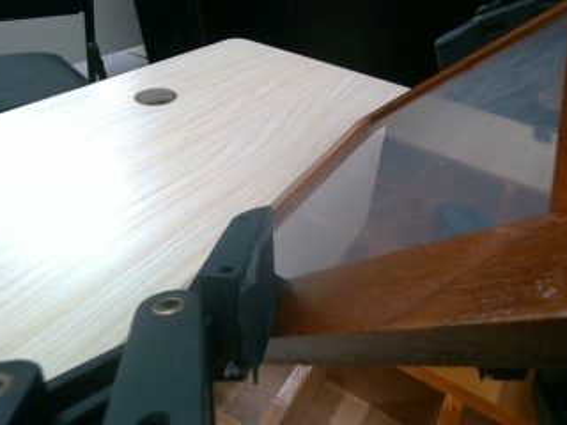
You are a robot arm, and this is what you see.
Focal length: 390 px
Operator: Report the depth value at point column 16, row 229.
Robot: Roughly 31.0 cm
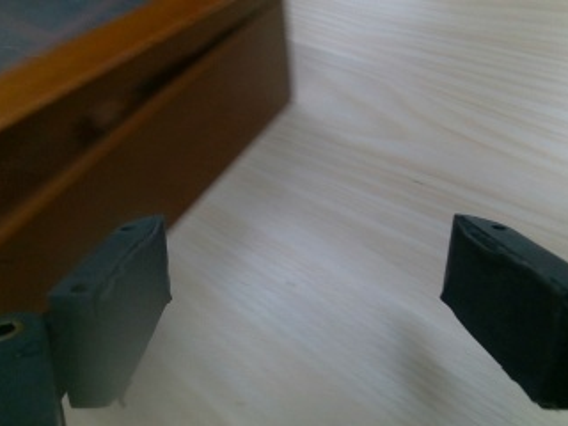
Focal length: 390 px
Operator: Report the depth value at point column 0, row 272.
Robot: Roughly 9.9 cm
